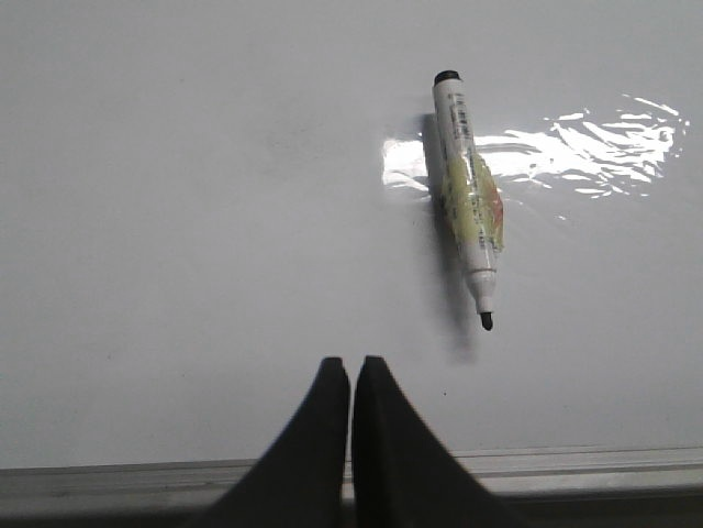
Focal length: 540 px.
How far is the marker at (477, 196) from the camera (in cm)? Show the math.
Actual size: about 2.5 cm
Opposite edges: (443, 207), (496, 191)
Size in pixels = sqrt((496 - 443)^2 + (207 - 191)^2) = 55 px
Distance = focal length * actual size / size in pixels = 540 * 2.5 / 55 = 24.5 cm
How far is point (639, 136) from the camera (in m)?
0.290
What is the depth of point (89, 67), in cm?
29.4
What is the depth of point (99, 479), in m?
0.225
